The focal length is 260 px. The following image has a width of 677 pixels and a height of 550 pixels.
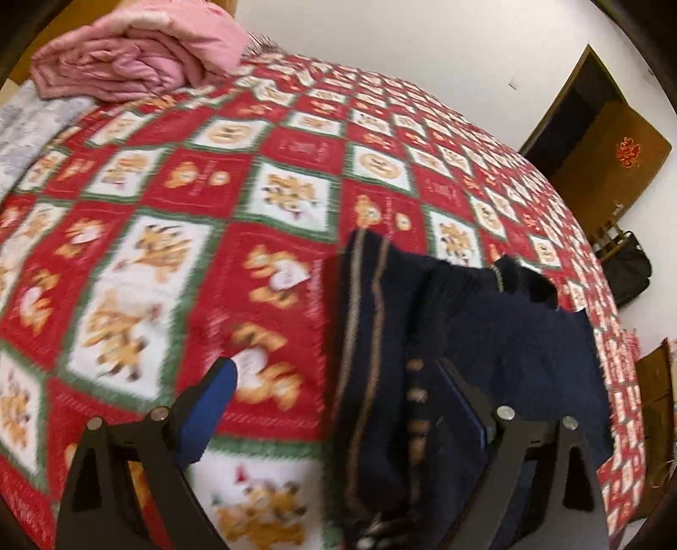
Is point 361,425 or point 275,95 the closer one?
point 361,425

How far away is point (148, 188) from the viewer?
18.9 cm

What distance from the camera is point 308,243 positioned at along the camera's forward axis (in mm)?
211

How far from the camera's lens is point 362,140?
0.332 m

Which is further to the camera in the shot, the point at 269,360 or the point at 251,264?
the point at 251,264

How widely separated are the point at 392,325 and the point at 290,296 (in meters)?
0.072

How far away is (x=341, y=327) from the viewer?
16.4 centimetres

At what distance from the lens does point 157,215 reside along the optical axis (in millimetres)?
179

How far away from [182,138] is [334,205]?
0.678 feet

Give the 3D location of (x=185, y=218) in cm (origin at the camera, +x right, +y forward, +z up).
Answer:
(-12.2, 18.7, 5.9)

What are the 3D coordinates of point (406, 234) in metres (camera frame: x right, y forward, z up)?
(0.077, 0.252, 0.056)

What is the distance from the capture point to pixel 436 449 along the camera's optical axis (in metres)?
0.112

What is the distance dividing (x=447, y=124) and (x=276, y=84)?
556 millimetres

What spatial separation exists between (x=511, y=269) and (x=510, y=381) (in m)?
0.140

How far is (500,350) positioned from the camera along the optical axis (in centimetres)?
18.0

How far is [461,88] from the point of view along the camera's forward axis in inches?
51.26

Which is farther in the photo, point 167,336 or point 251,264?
point 251,264

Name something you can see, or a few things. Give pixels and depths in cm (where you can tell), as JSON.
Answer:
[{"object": "pale grey cloth", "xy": [30, 126]}, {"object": "bed", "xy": [177, 262], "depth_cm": 16.5}, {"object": "folded pink quilt", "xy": [140, 55]}]
